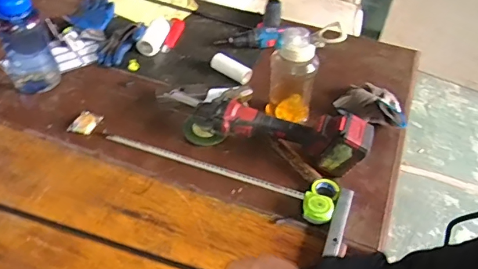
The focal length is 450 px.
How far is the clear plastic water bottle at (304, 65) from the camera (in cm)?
96.8
